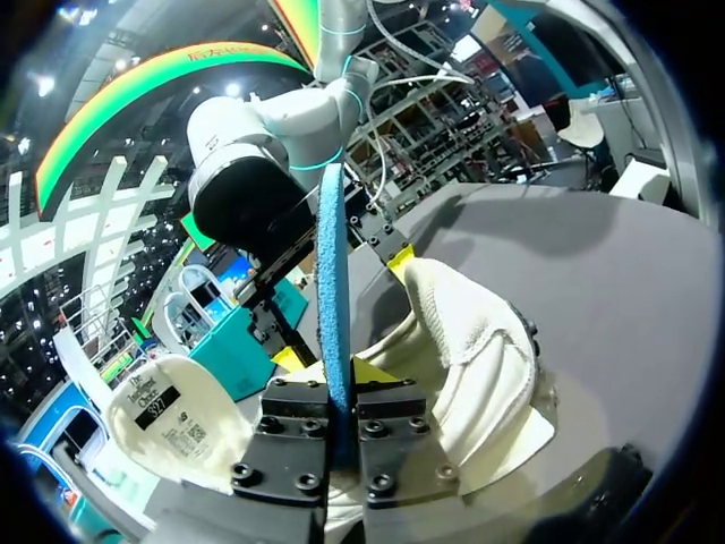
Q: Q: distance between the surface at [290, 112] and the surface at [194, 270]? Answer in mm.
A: 5564
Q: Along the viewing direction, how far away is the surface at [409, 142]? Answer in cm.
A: 200.4
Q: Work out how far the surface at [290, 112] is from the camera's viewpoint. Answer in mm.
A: 249
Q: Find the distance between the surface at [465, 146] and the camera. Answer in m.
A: 1.925
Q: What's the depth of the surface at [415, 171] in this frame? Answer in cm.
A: 207.7
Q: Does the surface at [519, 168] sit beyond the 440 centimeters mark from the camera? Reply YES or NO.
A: NO
